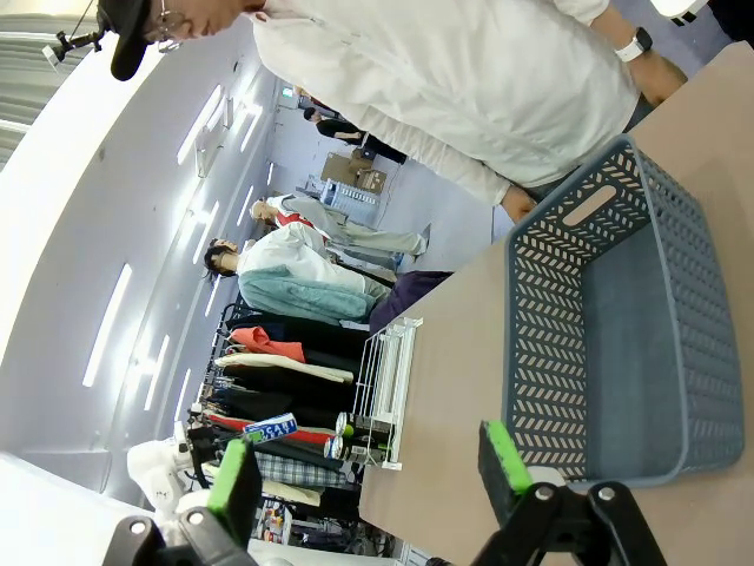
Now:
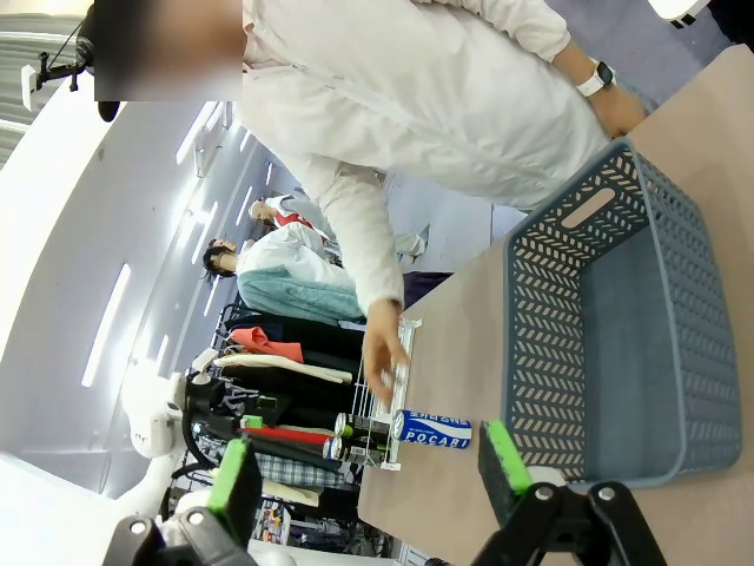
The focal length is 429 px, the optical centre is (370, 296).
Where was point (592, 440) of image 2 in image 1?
[593, 439]
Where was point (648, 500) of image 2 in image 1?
[649, 500]
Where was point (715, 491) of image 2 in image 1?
[717, 490]
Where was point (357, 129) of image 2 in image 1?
moved
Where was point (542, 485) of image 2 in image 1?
on the gripper
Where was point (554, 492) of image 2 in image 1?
on the gripper
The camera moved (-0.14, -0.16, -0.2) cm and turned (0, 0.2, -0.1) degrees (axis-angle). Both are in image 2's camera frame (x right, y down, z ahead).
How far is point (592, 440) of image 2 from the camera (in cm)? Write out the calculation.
In image 1: (593, 439)
Lens distortion: too large to triangulate
Depth ≈ 43.7 cm
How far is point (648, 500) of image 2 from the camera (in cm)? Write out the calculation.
In image 1: (649, 500)
Lens distortion: too large to triangulate
Depth ≈ 37.2 cm
